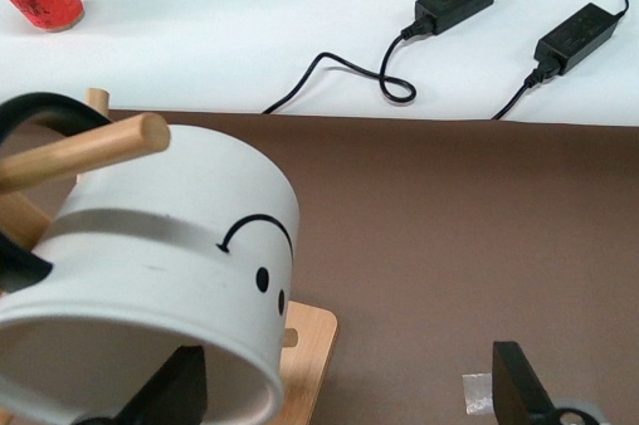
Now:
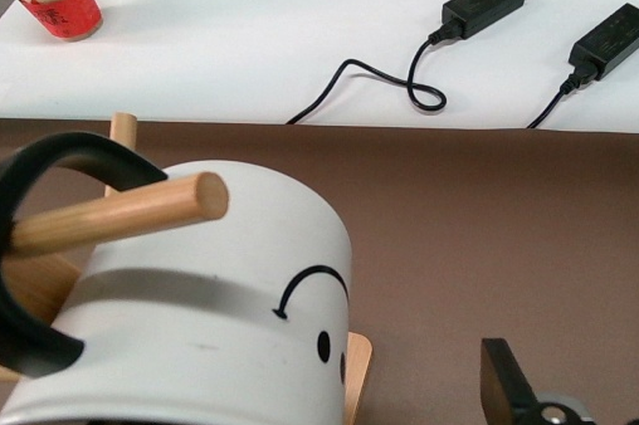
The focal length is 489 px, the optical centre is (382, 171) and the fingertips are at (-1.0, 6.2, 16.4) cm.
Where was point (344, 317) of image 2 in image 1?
[286, 262]
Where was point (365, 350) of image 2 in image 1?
[331, 324]
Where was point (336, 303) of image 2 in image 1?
[278, 248]
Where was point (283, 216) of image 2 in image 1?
[231, 171]
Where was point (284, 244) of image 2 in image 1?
[231, 194]
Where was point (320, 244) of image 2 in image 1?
[265, 197]
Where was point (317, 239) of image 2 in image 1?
[262, 193]
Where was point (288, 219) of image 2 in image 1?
[236, 174]
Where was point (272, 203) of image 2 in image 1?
[222, 159]
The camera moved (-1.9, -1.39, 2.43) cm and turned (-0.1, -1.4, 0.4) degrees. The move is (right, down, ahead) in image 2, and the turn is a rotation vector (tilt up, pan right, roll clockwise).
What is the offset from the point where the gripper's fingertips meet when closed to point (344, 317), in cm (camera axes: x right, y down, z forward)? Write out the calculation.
Same point in image 1: (286, 262)
Lens distortion: small
With the camera's turn undone = (286, 262) rotated by (0.1, 1.4, -0.4) degrees = (299, 261)
Parallax in y = 261 - 317 = -56 px
Pixels from centre = 261 - 171 = 90 px
Depth = (focal length · move down - pixels from centre · move ahead) / parallax = (489 · (-1.39) - 90 · 2.43) / (-56) = (-679.71 - 218.7) / (-56) = -898.41 / (-56) = 16.0 cm
Right of the camera = (x - centre x) · depth / focal length = (344 - 382) · 16.0 / 489 = -1.2 cm
Down from the camera = (y - centre y) · depth / focal length = (317 - 171) · 16.0 / 489 = 4.8 cm
Offset = (right, down, depth) - fingertips = (-1.2, 4.8, 16.0) - (-1.0, 6.2, 16.4) = (-0.2, -1.4, -0.4) cm
Between the fingers? maybe
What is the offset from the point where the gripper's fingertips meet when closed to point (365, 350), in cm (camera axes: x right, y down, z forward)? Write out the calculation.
Same point in image 1: (331, 324)
Lens distortion: small
With the camera's turn undone = (331, 324) rotated by (0.1, 1.4, -0.4) degrees = (344, 323)
Parallax in y = 323 - 350 = -27 px
Pixels from centre = 323 - 171 = 152 px
Depth = (focal length · move down - pixels from centre · move ahead) / parallax = (489 · (-1.39) - 152 · 2.43) / (-27) = (-679.71 - 369.36) / (-27) = -1049.07 / (-27) = 38.9 cm
Right of the camera = (x - centre x) · depth / focal length = (365 - 382) · 38.9 / 489 = -1.4 cm
Down from the camera = (y - centre y) · depth / focal length = (350 - 171) · 38.9 / 489 = 14.2 cm
Offset = (right, down, depth) - fingertips = (-1.4, 14.2, 38.9) - (-1.0, 6.2, 16.4) = (-0.4, 8.0, 22.5) cm
Between the fingers? no
